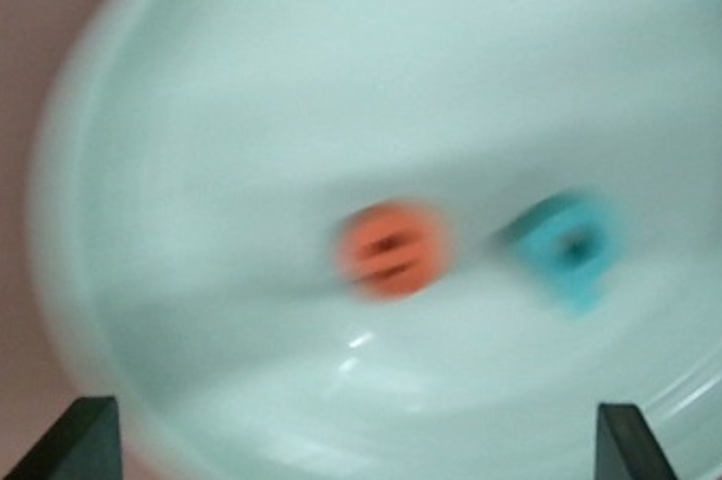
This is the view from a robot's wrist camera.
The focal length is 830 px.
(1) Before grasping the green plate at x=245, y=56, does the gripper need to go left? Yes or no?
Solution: yes
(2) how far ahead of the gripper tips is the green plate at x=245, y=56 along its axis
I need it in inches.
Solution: approx. 1.5 inches
